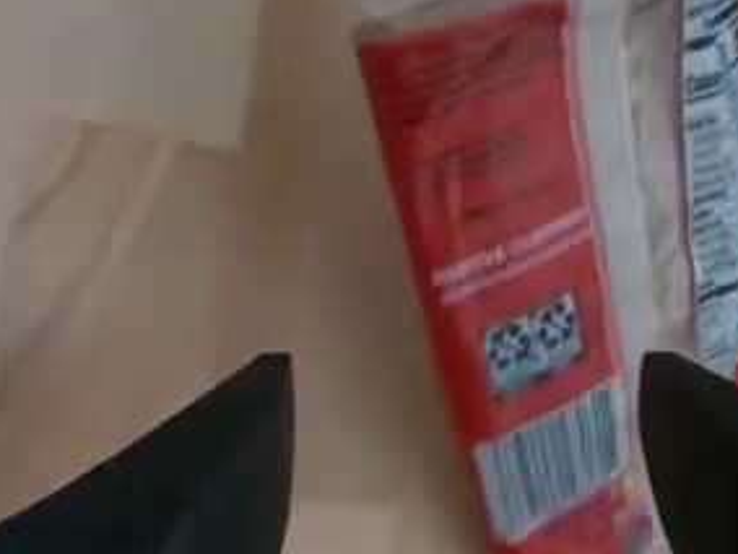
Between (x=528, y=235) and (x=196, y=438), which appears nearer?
(x=196, y=438)

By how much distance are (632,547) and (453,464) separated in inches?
1.93

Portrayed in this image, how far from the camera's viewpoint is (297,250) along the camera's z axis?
0.662 ft

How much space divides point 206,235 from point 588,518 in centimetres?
11.1

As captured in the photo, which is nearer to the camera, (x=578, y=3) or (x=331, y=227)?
(x=578, y=3)

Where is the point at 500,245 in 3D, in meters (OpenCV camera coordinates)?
(0.026, -0.006, 0.168)

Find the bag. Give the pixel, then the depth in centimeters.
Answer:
[572,261], 17.7 centimeters

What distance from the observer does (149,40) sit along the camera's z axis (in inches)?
7.70

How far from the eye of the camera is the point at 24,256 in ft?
0.590

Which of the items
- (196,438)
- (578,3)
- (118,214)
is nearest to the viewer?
(196,438)

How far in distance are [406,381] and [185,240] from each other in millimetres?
63

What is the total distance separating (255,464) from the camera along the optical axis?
8.4 cm

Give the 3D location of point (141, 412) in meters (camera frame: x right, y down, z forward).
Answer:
(-0.049, 0.029, 0.184)

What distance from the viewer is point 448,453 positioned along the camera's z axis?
8.24 inches

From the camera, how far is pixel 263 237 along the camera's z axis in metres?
0.199

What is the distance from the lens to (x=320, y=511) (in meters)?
0.196

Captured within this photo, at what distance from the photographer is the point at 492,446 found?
179 mm

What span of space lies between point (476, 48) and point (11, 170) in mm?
102
